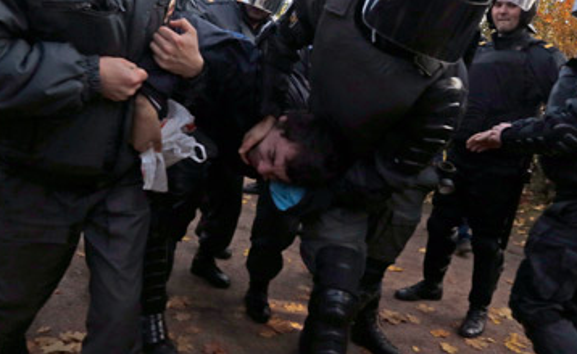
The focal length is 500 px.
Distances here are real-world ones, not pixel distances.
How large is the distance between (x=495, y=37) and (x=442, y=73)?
238 centimetres

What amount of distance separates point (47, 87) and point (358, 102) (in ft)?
4.10

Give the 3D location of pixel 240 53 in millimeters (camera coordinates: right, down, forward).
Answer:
(-255, -675, 2688)

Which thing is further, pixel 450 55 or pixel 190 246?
pixel 190 246

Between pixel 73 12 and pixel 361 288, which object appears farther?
pixel 361 288

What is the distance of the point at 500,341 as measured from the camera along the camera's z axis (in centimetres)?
391

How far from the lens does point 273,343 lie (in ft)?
11.1

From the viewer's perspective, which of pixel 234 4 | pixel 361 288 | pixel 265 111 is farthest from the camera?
pixel 234 4

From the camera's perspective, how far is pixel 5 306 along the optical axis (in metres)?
2.20

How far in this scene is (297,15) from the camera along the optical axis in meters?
2.47

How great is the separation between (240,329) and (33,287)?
5.39 ft

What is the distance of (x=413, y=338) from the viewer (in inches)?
148

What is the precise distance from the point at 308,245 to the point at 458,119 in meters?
0.98

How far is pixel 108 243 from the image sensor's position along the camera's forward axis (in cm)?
212

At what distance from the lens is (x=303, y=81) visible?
2828mm

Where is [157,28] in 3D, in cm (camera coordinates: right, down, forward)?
(-54, -62, 207)

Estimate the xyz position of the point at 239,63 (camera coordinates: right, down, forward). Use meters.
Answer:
(-0.26, -0.62, 2.68)

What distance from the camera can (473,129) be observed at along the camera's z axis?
4193 millimetres

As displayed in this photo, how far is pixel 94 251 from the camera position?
6.96 ft

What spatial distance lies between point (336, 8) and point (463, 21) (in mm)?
576

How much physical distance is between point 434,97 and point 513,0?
242cm

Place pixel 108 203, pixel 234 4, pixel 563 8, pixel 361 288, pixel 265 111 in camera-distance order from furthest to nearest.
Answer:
pixel 563 8 → pixel 234 4 → pixel 361 288 → pixel 265 111 → pixel 108 203

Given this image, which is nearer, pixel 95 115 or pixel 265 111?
pixel 95 115
